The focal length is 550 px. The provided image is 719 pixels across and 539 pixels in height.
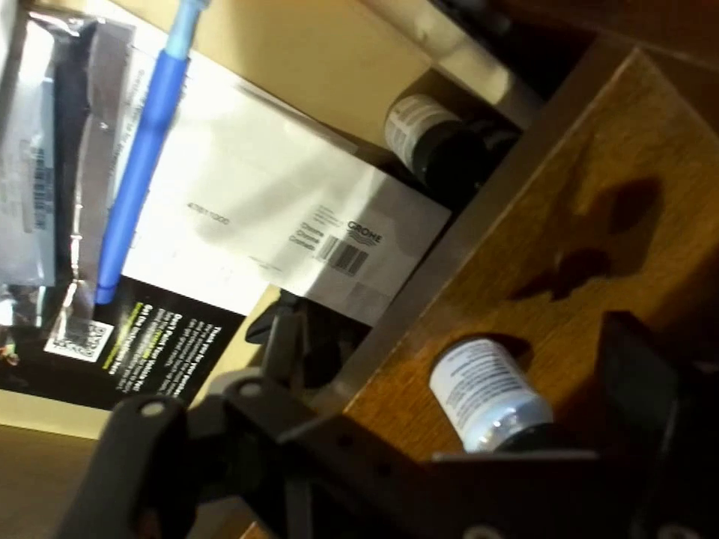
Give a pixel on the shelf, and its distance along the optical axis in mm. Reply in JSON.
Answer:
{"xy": [537, 232], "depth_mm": 178}

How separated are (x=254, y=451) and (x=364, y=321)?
206mm

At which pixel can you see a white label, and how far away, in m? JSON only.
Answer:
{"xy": [410, 122], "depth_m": 0.245}

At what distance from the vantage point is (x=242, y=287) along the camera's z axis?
29.6 cm

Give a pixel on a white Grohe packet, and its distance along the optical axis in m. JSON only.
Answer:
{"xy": [282, 188], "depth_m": 0.265}

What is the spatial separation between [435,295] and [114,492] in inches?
4.63

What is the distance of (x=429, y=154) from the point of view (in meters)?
0.229

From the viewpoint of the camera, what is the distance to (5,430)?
29.7 centimetres

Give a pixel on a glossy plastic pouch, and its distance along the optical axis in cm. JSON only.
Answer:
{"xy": [31, 165], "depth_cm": 21.9}

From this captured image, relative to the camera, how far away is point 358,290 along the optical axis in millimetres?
304

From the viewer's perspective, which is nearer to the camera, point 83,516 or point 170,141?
point 83,516

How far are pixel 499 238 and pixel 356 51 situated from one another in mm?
122

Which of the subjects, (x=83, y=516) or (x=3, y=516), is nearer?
(x=83, y=516)

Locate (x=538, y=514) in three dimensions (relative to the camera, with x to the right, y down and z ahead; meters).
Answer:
(0.027, 0.037, 0.084)

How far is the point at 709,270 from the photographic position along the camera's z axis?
218 mm

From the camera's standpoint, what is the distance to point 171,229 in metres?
0.262

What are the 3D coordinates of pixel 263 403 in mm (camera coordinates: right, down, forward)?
(-20, 27, 111)

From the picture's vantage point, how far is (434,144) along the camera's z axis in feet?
0.750

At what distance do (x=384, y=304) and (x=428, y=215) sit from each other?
5.8 centimetres

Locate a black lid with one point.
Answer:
(529, 439)

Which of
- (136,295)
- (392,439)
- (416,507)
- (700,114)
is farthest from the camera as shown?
(136,295)

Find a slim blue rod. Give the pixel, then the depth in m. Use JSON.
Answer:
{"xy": [141, 172], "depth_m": 0.236}

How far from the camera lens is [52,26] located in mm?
198
